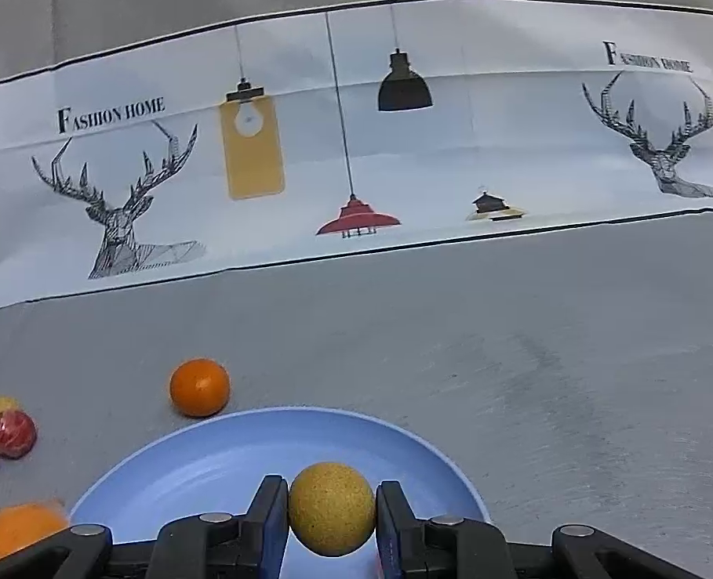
Prompt: How much greater is the camera distance to pixel (38, 245) than to pixel (345, 264)?
[1] 244 millimeters
[2] 148 millimeters
[3] 54 millimeters
[4] 90 millimeters
Response: 4

Prompt: How much greater is the camera distance to pixel (554, 34) than to pixel (79, 368)?
[1] 61 millimeters
[2] 103 millimeters
[3] 36 millimeters
[4] 175 millimeters
Response: 4

Prompt: How much greater is the camera distance to pixel (156, 134) than to pixel (628, 530)?
[1] 184 millimeters
[2] 380 millimeters
Response: 2

Prompt: Compute the norm of the vector from pixel (345, 264) to pixel (38, 245).
[1] 221 millimeters
[2] 363 millimeters
Response: 2

Prompt: Is it more than 1400 millimeters from the camera to pixel (670, 90)?
[1] No
[2] Yes
Response: 1

